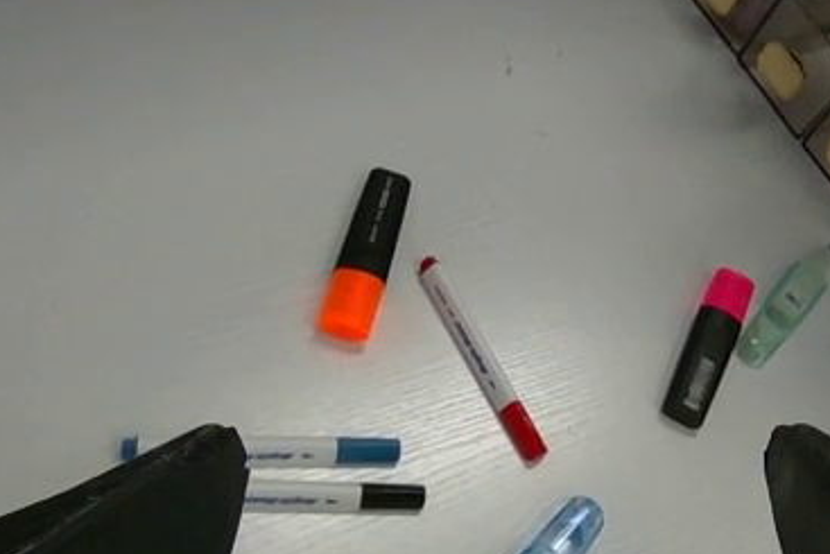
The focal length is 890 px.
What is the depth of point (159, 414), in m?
0.40
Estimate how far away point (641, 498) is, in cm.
45.4
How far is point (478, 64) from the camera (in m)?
0.56
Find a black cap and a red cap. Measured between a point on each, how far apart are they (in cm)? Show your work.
Black cap: pixel (378, 496), depth ≈ 40.5 cm
Red cap: pixel (514, 417), depth ≈ 44.6 cm
Offset in the image plane ≈ 6.9 cm
Depth offset = 44.6 − 40.5 = 4.1 cm
Distance = √(offset in the image plane² + depth offset²) = √(6.9² + 4.1²) = 8.0 cm
